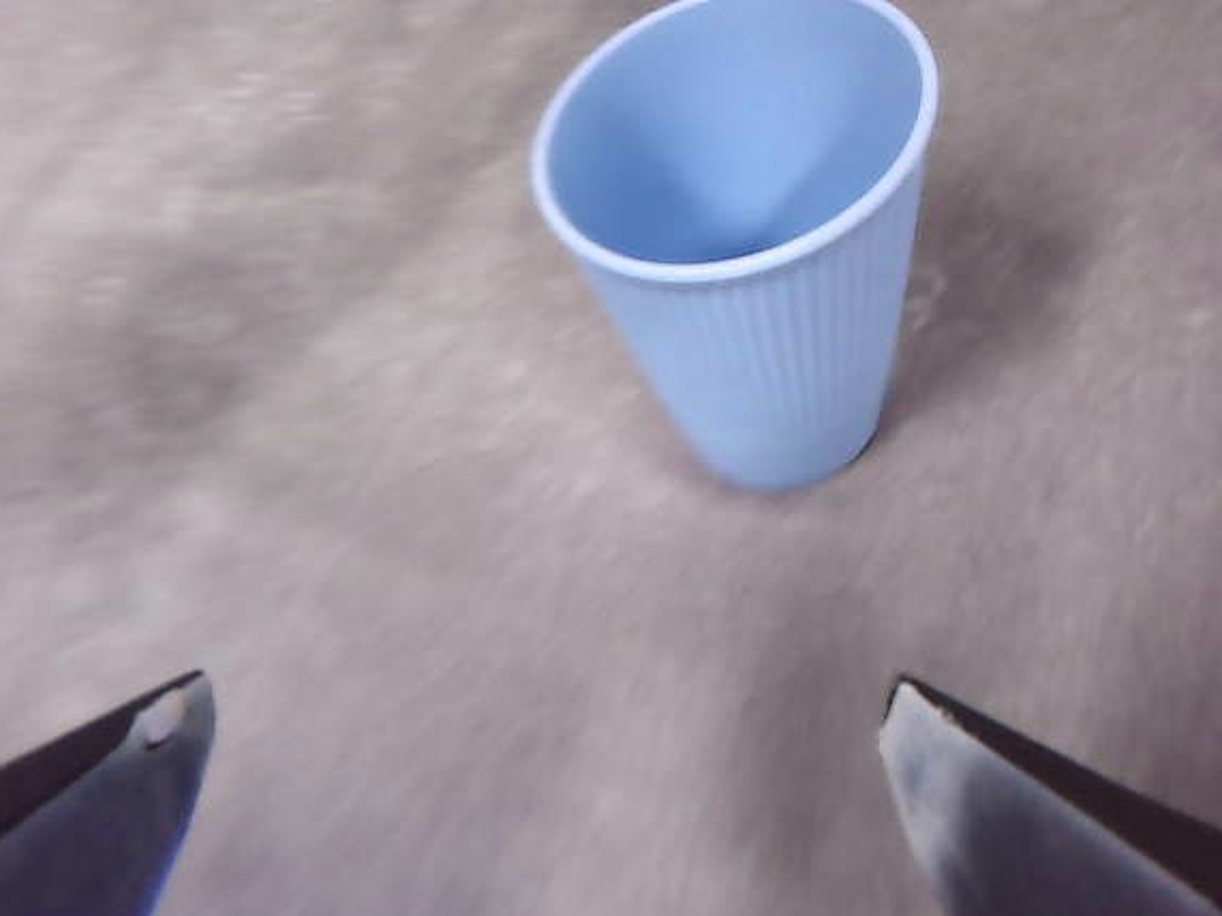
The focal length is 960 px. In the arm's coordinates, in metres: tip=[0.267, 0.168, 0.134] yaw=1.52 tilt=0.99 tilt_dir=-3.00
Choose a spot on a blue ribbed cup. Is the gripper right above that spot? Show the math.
Blue ribbed cup: at (730, 150)
Spot straight below the gripper: (692, 890)
Error right in the image: about 0.035 m
Error up in the image: about 0.161 m
Image right, in the arm's axes = (cos(yaw), sin(yaw)) = (cos(1.52), sin(1.52)) = (0.051, 0.999)
Image up, in the arm's axes = (-sin(yaw), cos(yaw)) = (-0.999, 0.051)
Move = error right * image right + error up * image up = 0.035 * (0.051, 0.999) + 0.161 * (-0.999, 0.051) = (-0.159, 0.043) m
Goal = tip + move = (0.267, 0.168) + (-0.159, 0.043) = (0.108, 0.211) m
Distance to move = sqrt((-0.159)^2 + 0.043^2) = 0.165 m
Lined up (within 0.02 m)? 0.165 >= 0.02, so no
